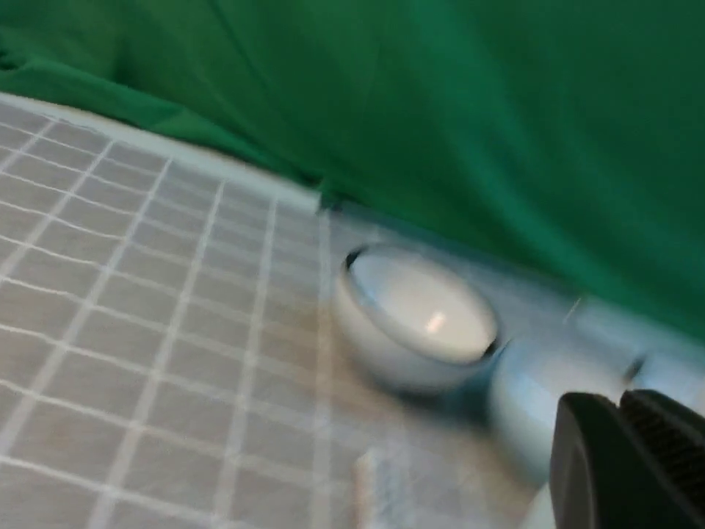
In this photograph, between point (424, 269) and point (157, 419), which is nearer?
point (157, 419)

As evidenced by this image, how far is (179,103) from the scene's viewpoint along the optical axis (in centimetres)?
62.4

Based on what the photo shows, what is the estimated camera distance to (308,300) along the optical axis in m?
0.499

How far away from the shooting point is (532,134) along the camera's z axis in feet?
2.129

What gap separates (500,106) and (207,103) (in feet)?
0.910

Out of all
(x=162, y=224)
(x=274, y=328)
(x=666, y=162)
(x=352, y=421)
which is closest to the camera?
(x=352, y=421)

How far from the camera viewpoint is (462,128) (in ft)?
2.100

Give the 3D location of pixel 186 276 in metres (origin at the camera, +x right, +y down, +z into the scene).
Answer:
(-0.111, 0.008, 0.441)

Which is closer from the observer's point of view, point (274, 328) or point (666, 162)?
point (274, 328)

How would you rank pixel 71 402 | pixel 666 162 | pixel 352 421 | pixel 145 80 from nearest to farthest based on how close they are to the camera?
pixel 71 402, pixel 352 421, pixel 145 80, pixel 666 162

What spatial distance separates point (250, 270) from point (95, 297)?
0.137 m

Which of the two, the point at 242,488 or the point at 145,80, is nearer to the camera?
the point at 242,488

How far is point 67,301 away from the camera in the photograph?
1.182ft

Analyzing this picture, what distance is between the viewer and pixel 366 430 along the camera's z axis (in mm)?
404

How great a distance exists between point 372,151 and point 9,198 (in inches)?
13.28

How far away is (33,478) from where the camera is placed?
26.2 cm

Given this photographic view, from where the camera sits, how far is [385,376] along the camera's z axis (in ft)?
1.377

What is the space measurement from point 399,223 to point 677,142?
0.284 meters

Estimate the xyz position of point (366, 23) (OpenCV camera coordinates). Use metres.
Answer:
(0.013, -0.217, 0.601)

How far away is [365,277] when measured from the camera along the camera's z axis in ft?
1.528

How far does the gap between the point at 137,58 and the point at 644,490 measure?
0.614m

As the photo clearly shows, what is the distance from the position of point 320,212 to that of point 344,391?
10.60 inches

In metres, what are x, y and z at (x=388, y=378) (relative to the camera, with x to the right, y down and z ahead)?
(0.023, 0.073, 0.421)
